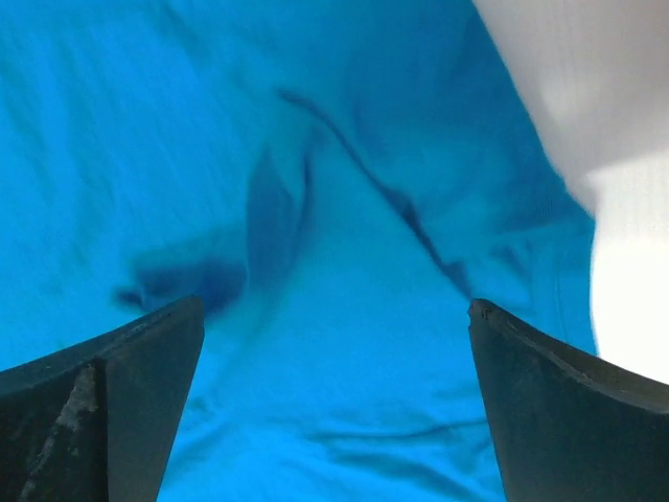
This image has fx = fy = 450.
foreground pick, the shirt at (319, 157) vs the surface at (335, 423) ... the shirt at (319, 157)
true distance the shirt at (319, 157) to the surface at (335, 423) ... 11.7 cm
measured depth of the surface at (172, 366) ... 12.4 cm
